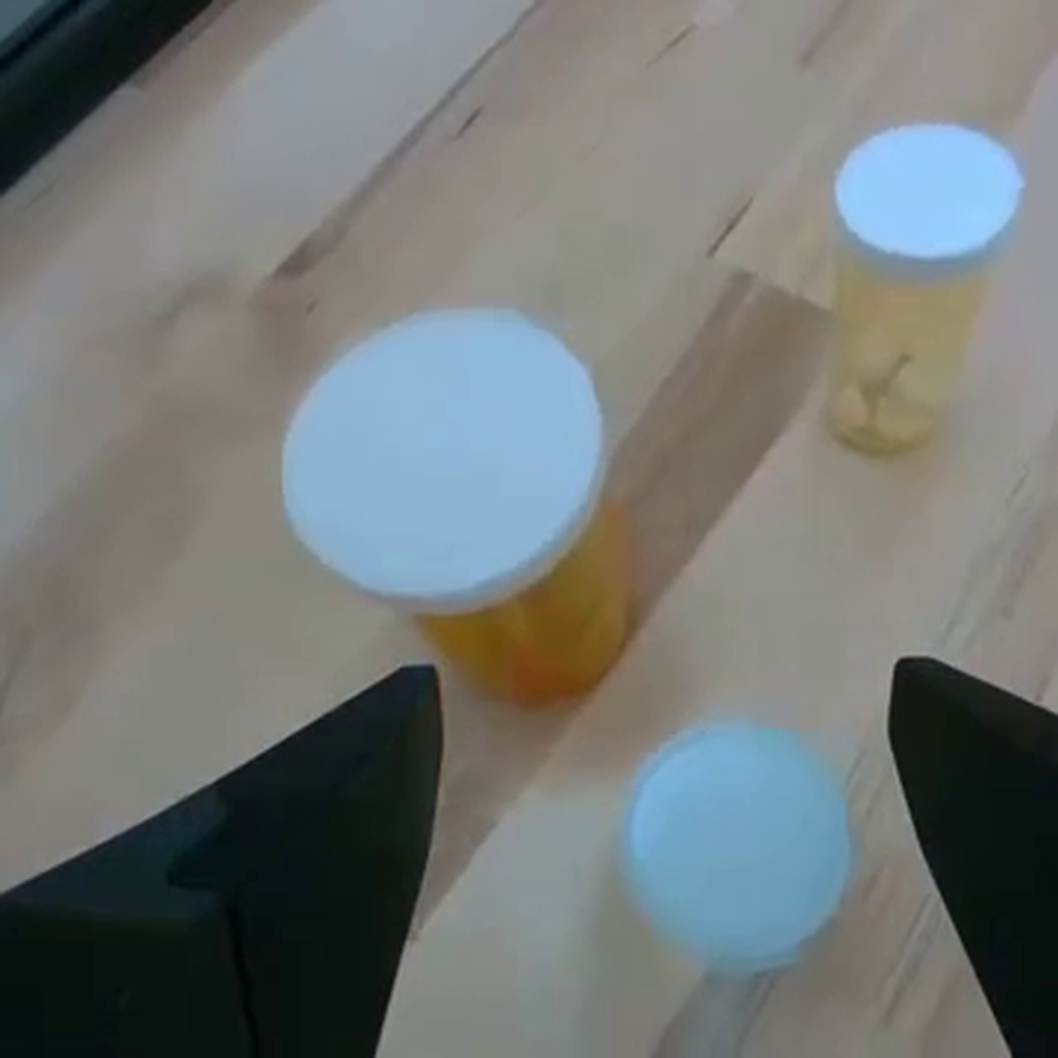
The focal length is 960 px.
Width of the pale round cap greater than 40 mm?
No.
How far away from the viewer does the small pale bottle at column 927, row 239 sit? In millimeters, please. Answer in a sentence.
Its depth is about 136 mm.
Estimate depth: the pale round cap. In millimeters, please. Answer in a sentence.
The camera is 107 mm from the pale round cap.
Tell me the distance between the camera and the larger amber bottle at column 448, row 483. In millimeters, please. Answer in a sentence.
I'd estimate 128 mm.
